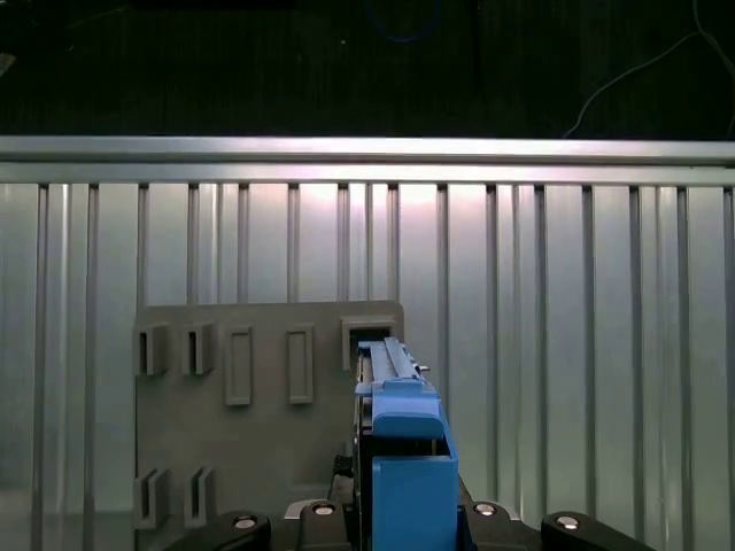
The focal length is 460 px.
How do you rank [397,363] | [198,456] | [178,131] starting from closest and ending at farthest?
[397,363], [198,456], [178,131]

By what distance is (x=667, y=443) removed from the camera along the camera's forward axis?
1.196 feet

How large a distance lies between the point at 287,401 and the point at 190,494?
0.312 ft

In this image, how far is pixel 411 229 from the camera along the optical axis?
1.185ft

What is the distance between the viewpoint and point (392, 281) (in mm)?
360

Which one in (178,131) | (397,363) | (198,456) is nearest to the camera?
(397,363)

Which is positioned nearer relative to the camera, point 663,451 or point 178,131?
point 663,451

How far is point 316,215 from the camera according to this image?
359 mm

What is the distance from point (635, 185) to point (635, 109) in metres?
1.003

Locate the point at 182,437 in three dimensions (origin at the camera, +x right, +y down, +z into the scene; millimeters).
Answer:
(-143, 120, 346)

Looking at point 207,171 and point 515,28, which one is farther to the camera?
point 515,28

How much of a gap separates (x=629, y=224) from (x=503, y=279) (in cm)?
11.5

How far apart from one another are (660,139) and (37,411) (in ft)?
4.573

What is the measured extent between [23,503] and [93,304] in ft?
0.532

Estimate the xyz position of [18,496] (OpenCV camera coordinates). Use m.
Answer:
(-0.270, 0.167, 0.348)

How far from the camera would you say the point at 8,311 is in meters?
0.350

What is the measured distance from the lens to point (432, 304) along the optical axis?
36.0 centimetres

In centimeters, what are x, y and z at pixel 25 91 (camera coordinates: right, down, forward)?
(-86.3, -47.9, 113.2)

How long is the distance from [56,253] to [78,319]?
55 mm

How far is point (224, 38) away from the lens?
114.7 cm

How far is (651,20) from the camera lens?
1.184m

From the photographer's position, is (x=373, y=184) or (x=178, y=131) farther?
(x=178, y=131)

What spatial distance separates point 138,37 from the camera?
1143 mm
